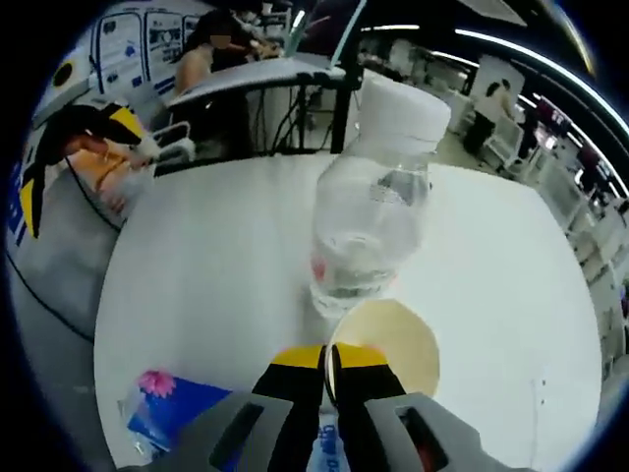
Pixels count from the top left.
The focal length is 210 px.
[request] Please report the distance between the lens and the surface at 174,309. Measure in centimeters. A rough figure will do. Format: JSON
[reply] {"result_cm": 17}
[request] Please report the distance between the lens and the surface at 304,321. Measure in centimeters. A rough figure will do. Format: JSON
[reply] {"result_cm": 18}
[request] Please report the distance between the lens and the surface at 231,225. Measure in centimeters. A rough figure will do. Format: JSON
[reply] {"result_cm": 24}
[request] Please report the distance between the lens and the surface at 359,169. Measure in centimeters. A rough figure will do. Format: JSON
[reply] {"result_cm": 8}
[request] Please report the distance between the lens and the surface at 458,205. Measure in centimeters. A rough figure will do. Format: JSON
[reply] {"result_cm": 31}
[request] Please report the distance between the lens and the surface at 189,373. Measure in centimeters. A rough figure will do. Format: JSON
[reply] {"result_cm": 13}
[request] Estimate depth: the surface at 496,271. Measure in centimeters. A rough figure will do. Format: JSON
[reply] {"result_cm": 23}
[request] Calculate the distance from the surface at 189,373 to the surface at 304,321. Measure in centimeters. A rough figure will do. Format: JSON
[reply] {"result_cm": 13}
